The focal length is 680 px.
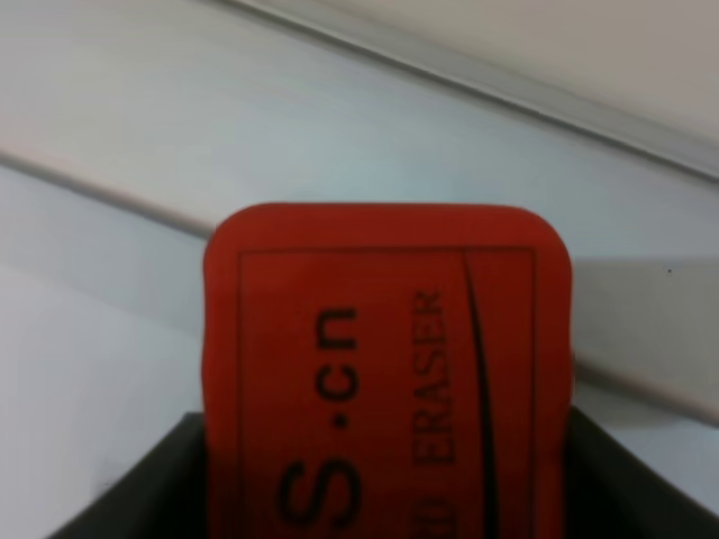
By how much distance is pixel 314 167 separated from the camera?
0.15 m

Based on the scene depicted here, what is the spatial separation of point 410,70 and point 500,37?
0.89 inches

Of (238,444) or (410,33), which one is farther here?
(410,33)

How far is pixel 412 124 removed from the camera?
15.2cm

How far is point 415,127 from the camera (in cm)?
15.2

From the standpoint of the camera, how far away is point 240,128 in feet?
0.50

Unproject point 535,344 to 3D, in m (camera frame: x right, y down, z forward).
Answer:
(0.028, 0.012, 0.112)

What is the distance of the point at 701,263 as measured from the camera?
152mm

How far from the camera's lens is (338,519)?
0.11 m

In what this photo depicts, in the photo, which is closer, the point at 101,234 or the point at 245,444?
the point at 245,444

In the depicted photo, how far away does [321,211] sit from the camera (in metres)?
0.11

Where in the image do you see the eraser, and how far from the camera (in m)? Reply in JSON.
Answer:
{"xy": [388, 372], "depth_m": 0.111}

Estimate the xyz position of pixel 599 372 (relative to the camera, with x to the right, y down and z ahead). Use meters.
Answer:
(0.052, 0.022, 0.153)

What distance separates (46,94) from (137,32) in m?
0.02

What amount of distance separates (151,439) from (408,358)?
4.2 centimetres

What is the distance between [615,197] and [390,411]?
77 millimetres

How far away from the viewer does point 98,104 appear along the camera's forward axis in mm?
151
